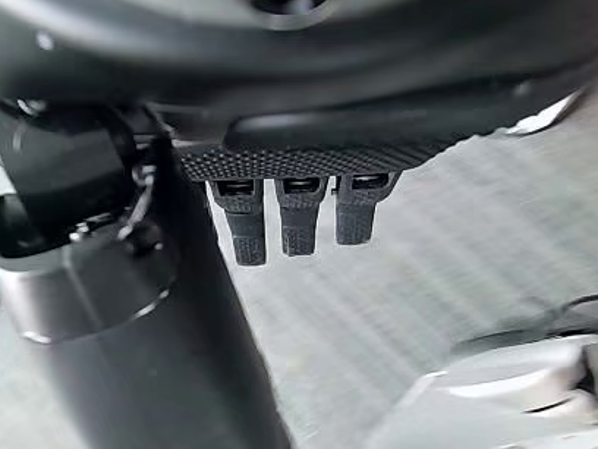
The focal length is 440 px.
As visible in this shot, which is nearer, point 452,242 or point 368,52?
point 368,52

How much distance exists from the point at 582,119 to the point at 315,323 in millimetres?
456

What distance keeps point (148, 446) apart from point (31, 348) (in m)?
0.026

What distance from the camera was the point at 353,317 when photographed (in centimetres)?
63.9

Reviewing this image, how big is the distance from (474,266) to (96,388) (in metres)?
0.643

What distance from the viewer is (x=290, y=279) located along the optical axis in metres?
0.663

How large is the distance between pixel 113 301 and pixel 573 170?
0.728m

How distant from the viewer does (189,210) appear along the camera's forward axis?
0.069 metres

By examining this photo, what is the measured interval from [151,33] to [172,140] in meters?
0.019

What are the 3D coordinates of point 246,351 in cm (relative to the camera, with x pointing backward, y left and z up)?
(-8.0, 1.0, -2.4)

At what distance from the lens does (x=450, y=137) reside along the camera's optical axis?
67 mm

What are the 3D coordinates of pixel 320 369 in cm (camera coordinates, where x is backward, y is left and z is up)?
(-62.2, -3.1, -20.8)

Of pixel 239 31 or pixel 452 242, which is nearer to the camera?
pixel 239 31

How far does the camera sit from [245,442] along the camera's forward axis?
0.256ft

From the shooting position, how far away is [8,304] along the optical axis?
0.059 metres

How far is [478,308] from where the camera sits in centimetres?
62.9

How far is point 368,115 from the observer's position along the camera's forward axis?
0.061 metres

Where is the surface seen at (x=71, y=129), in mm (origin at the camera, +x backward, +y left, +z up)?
(-56, 29, 12)

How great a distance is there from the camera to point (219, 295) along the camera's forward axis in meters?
0.074

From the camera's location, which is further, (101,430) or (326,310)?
(326,310)
